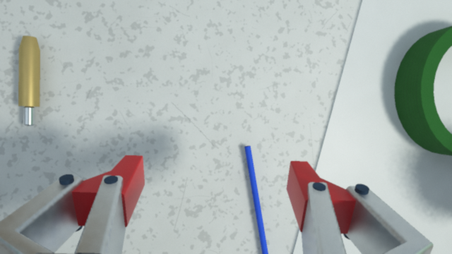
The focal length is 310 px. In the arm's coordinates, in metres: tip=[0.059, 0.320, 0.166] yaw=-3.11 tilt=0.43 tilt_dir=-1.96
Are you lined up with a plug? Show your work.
Plug: at (29, 77)
Spot straight below the gripper: (197, 153)
Gap right in the picture ≈ -0.096 m
Gap up in the picture ≈ 0.042 m
Picture right, in the arm's axes = (cos(yaw), sin(yaw)) = (cos(-3.11), sin(-3.11)) = (-1.000, -0.032)
Picture up, in the arm's axes = (-sin(yaw), cos(yaw)) = (0.032, -1.000)
Move = gap right × picture right + gap up × picture up = -0.096 × (-1.000, -0.032) + 0.042 × (0.032, -1.000) = (0.097, -0.039) m
Goal = tip + move = (0.059, 0.320) + (0.097, -0.039) = (0.156, 0.281) m
Length of the move = √(0.097² + (-0.039)²) = 0.105 m
Lined up (within 0.02 m)? 0.105 ≥ 0.02, so no
